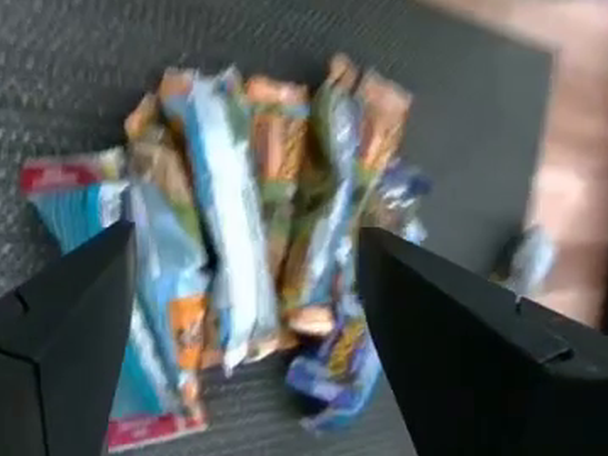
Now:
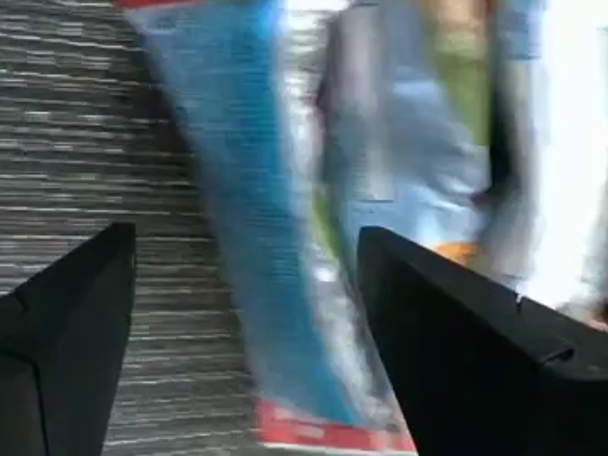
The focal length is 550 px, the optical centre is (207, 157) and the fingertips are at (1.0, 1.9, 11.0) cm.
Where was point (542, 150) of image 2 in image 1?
[227, 245]
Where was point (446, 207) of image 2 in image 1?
[189, 277]
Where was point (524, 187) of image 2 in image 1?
[223, 264]
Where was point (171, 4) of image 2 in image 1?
[50, 191]
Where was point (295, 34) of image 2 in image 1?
[108, 201]
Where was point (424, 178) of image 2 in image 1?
[177, 263]
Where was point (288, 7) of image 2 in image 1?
[102, 188]
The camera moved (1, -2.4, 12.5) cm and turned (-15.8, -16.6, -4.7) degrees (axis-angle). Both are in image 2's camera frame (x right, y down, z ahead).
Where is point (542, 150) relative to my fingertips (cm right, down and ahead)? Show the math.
Same point in image 1: (227, 245)
Lens distortion: small
Without the rotation = (227, 245) rotated by (15.8, 16.6, 4.7) degrees = (392, 100)
Parallax in x = 392 − 542 = -150 px
Pixels from centre = 392 − 207 = 185 px
Depth = (focal length × move right − pixels from centre × move ahead) ÷ parallax = (550 × 1 − 185 × 12.5) ÷ (-150) = (550 − 2312.5) ÷ (-150) = -1762.5 ÷ (-150) = 11.8 cm
Right of the camera = (x − centre x) × depth ÷ focal length = (542 − 207) × 11.8 ÷ 550 = 7.2 cm
Down from the camera = (y − centre y) × depth ÷ focal length = (150 − 157) × 11.8 ÷ 550 = -0.2 cm
Offset = (right, down, depth) − fingertips = (7.2, -0.2, 11.8) − (1.0, 1.9, 11.0) = (6.2, -2.1, 0.8) cm
Would the fingertips close on that exact spot? no
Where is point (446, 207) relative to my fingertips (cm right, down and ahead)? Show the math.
Same point in image 1: (189, 277)
Lens distortion: small
Without the rotation = (189, 277) rotated by (15.8, 16.6, 4.7) degrees = (347, 129)
Parallax in x = 347 − 446 = -99 px
Pixels from centre = 347 − 207 = 140 px
Depth = (focal length × move right − pixels from centre × move ahead) ÷ parallax = (550 × 1 − 140 × 12.5) ÷ (-99) = (550 − 1750) ÷ (-99) = -1200 ÷ (-99) = 12.1 cm
Right of the camera = (x − centre x) × depth ÷ focal length = (446 − 207) × 12.1 ÷ 550 = 5.3 cm
Down from the camera = (y − centre y) × depth ÷ focal length = (207 − 157) × 12.1 ÷ 550 = 1.1 cm
Offset = (right, down, depth) − fingertips = (5.3, 1.1, 12.1) − (1.0, 1.9, 11.0) = (4.3, -0.8, 1.1) cm
Would the fingertips close on that exact spot? maybe
